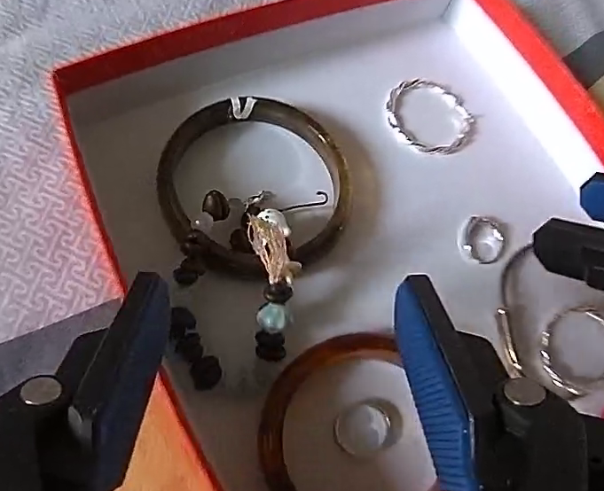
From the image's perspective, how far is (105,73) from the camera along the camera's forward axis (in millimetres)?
187

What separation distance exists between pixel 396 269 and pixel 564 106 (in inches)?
4.38

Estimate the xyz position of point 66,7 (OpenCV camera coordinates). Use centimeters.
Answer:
(-12.0, -11.6, 23.8)

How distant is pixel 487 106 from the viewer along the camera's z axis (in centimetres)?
24.9

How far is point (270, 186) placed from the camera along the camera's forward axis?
212mm

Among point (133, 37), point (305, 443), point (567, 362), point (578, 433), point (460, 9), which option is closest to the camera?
point (578, 433)

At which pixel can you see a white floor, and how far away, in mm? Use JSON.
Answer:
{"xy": [415, 211], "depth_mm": 220}

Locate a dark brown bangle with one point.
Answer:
(179,151)

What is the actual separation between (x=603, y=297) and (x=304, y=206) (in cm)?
14.1

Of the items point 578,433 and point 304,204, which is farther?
point 304,204

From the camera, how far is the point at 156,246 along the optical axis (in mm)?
195

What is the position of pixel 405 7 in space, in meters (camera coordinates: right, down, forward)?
(0.051, -0.113, 0.242)

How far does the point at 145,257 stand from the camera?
0.631ft

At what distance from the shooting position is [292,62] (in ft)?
0.77

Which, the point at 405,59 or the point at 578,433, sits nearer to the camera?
the point at 578,433

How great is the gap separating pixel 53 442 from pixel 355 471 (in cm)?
12.6

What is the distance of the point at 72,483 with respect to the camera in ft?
0.22

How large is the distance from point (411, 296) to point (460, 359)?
2.4cm

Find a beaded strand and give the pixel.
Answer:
(270, 323)

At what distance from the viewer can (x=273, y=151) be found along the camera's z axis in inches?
8.61

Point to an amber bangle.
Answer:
(278, 438)
